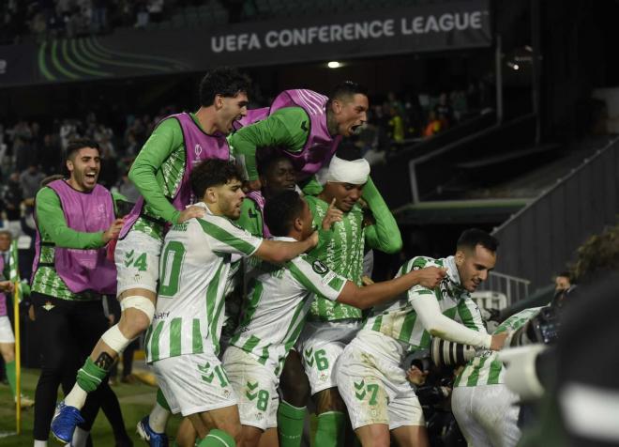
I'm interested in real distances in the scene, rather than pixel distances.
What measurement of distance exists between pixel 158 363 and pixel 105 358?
0.52 metres

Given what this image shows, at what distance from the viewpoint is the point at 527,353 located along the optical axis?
2.06 m

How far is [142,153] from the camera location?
5.31 m

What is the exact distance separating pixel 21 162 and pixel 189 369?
1849 centimetres

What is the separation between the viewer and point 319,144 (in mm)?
5938

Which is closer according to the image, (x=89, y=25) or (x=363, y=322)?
(x=363, y=322)

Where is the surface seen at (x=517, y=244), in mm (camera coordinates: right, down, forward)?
(2571, 261, 13164)

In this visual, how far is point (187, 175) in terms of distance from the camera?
5.47 metres

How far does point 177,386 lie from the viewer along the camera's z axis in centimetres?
480

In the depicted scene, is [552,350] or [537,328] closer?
[552,350]

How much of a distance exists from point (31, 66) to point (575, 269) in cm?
2179

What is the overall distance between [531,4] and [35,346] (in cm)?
1212

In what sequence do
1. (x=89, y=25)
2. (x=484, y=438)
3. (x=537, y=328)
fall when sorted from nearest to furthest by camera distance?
(x=537, y=328)
(x=484, y=438)
(x=89, y=25)

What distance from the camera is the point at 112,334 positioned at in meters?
5.27

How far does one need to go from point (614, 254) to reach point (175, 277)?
7.63 ft

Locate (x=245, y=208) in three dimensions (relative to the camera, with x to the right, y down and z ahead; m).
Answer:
(-0.35, -0.08, 5.80)

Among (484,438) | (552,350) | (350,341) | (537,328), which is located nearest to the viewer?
(552,350)

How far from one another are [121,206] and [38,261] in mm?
867

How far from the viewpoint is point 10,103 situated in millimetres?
28406

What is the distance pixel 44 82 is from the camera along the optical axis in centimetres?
2348

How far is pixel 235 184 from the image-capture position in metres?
5.06

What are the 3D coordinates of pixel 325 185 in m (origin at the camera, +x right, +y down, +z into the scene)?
(0.09, -0.21, 5.91)
